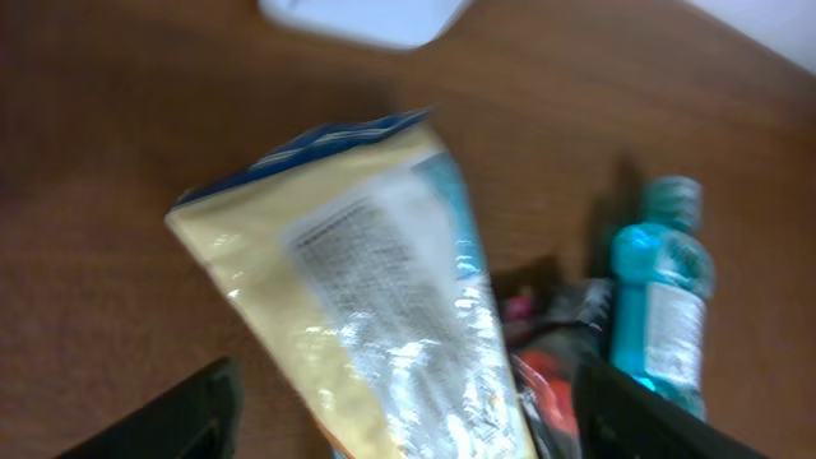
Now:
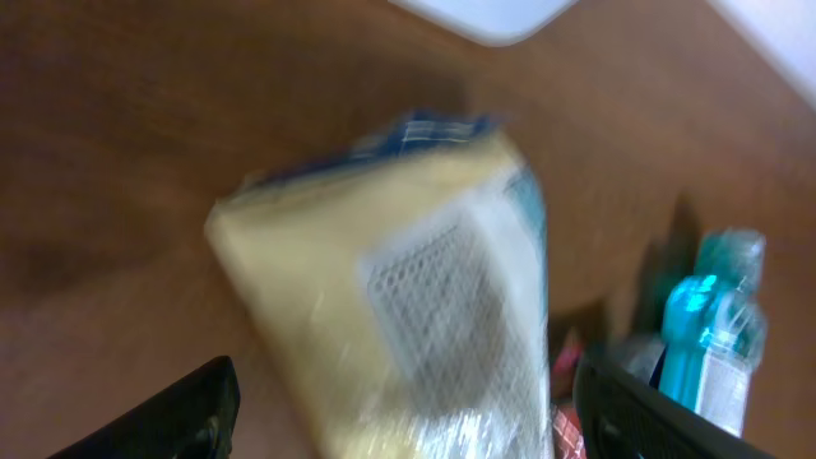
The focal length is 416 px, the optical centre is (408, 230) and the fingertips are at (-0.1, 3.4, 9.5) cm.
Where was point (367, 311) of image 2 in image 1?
[295, 272]
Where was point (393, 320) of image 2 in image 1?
[319, 279]
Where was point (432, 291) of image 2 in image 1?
[349, 255]
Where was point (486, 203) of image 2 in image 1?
[393, 183]
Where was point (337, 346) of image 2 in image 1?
[276, 300]
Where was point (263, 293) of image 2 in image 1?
[213, 265]
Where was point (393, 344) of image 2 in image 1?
[324, 297]
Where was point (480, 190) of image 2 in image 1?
[387, 174]
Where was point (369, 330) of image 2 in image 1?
[299, 287]
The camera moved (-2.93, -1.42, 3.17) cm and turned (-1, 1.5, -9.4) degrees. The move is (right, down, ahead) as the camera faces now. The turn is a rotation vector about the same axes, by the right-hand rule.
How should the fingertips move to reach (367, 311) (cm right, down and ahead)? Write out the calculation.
In image 1: (295, 272)
Lens distortion: small
Without the rotation = (295, 272) rotated by (1, -1.5, 9.4) degrees = (279, 245)
Parallax in x = 279 - 367 = -88 px
Pixels from centre = 279 - 408 = -129 px
Depth = (focal length * move right - pixels from centre * move ahead) / parallax = (416 * (-2.93) - (-129) * 3.17) / (-88) = (-1218.88 - (-408.93)) / (-88) = -809.95 / (-88) = 9.2 cm
Right of the camera = (x - centre x) * depth / focal length = (367 - 408) * 9.2 / 416 = -0.9 cm
Down from the camera = (y - centre y) * depth / focal length = (311 - 230) * 9.2 / 416 = 1.8 cm
From the fingertips = (right, down, depth) - fingertips = (-0.9, 1.8, 9.2) - (-0.1, 3.4, 9.5) = (-0.8, -1.6, -0.3) cm
Would the fingertips close on that exact spot? maybe
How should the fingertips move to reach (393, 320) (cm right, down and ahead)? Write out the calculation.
In image 1: (319, 279)
Lens distortion: small
Without the rotation = (319, 279) rotated by (1, -1.5, 9.4) degrees = (301, 256)
Parallax in x = 301 - 393 = -92 px
Pixels from centre = 301 - 408 = -107 px
Depth = (focal length * move right - pixels from centre * move ahead) / parallax = (416 * (-2.93) - (-107) * 3.17) / (-92) = (-1218.88 - (-339.19)) / (-92) = -879.69 / (-92) = 9.6 cm
Right of the camera = (x - centre x) * depth / focal length = (393 - 408) * 9.6 / 416 = -0.3 cm
Down from the camera = (y - centre y) * depth / focal length = (320 - 230) * 9.6 / 416 = 2.1 cm
From the fingertips = (right, down, depth) - fingertips = (-0.3, 2.1, 9.6) - (-0.1, 3.4, 9.5) = (-0.2, -1.3, 0.1) cm
Would the fingertips close on that exact spot? maybe
